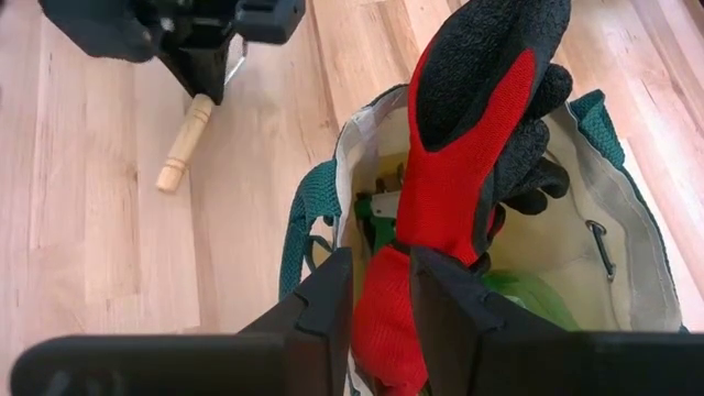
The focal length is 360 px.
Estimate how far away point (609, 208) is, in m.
0.162
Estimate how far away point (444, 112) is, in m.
0.160
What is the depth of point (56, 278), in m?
0.293
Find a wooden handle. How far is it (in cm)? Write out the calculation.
Location: (174, 168)
Edge pixels: (164, 191), (206, 96)
Size in the image = sqrt((206 - 164)^2 + (191 - 96)^2) = 104 px
Actual size: about 9.0 cm
Depth = focal length * actual size / size in the image = 360 * 9.0 / 104 = 31.2 cm
